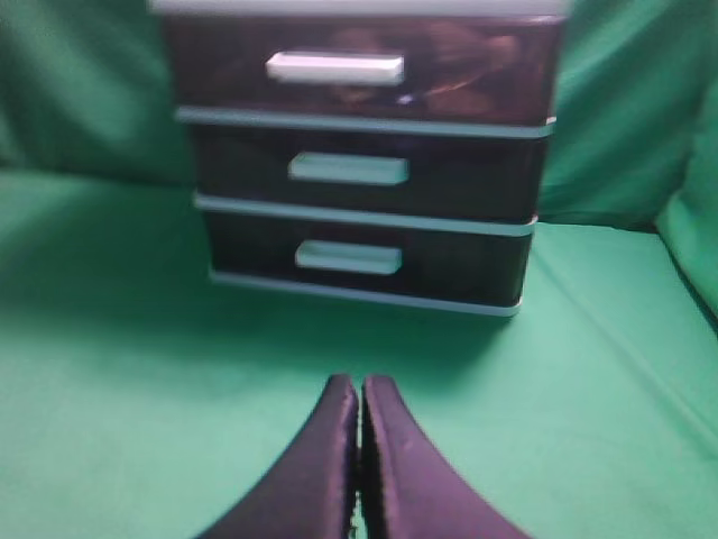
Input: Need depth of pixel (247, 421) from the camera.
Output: 0.443 m
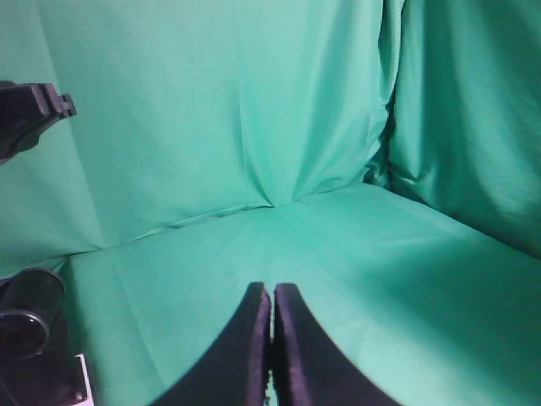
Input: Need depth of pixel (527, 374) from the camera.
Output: 0.551 m
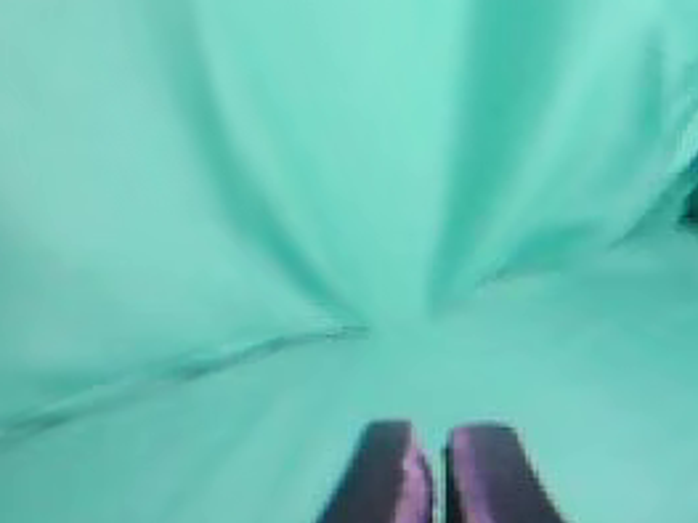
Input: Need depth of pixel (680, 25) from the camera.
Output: 0.889 m
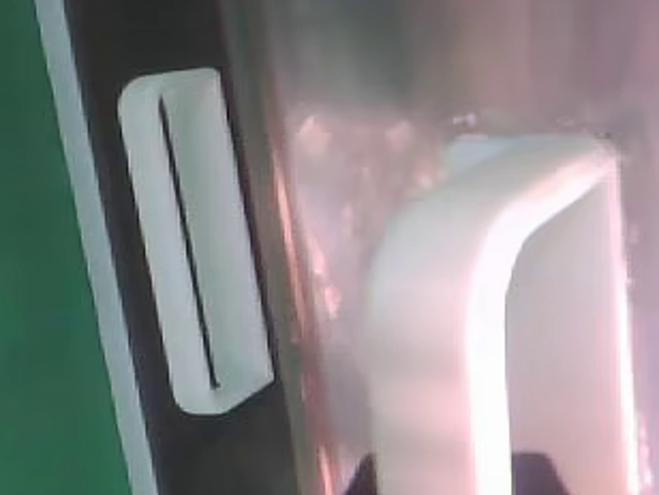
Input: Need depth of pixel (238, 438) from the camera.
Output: 0.362 m
